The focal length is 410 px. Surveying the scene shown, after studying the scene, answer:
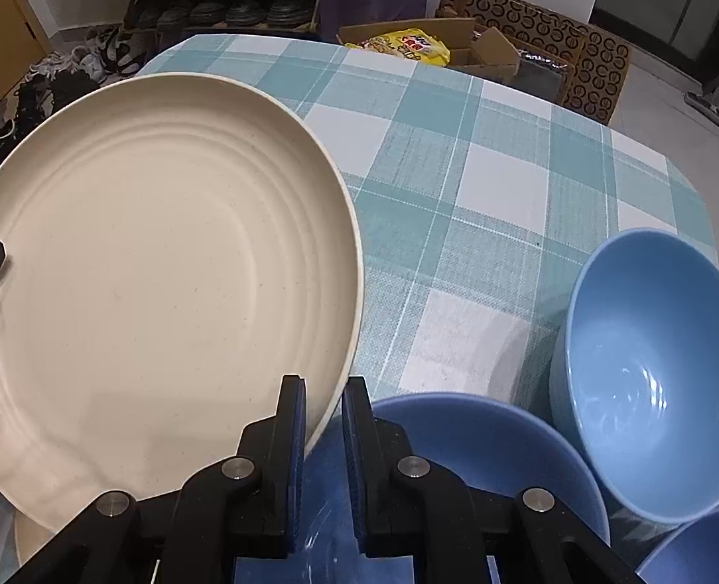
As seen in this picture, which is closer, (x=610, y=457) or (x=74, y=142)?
(x=74, y=142)

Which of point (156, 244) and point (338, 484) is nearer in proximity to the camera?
point (156, 244)

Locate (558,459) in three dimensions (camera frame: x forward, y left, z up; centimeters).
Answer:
(15.5, -9.0, -7.4)

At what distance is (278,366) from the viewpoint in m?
0.141

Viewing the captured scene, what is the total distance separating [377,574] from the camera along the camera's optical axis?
0.626 feet

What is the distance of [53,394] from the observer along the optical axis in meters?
0.137

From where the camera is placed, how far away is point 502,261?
287mm

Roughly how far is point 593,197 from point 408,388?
9.38 inches

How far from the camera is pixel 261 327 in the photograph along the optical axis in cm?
14.7

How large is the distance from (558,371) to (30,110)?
4.926 feet

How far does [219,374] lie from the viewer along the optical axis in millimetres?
143

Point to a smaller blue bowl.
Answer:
[706, 567]

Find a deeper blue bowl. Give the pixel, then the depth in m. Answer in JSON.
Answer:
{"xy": [660, 361], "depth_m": 0.234}

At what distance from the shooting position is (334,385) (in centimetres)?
12.3

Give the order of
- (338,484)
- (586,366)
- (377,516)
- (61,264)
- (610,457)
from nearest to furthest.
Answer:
1. (377,516)
2. (61,264)
3. (338,484)
4. (610,457)
5. (586,366)

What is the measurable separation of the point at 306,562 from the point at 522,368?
0.178 m

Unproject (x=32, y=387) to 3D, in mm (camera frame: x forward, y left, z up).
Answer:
(135, 144, -44)

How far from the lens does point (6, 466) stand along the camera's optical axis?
0.358 feet

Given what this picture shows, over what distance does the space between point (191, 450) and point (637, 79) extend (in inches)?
69.92
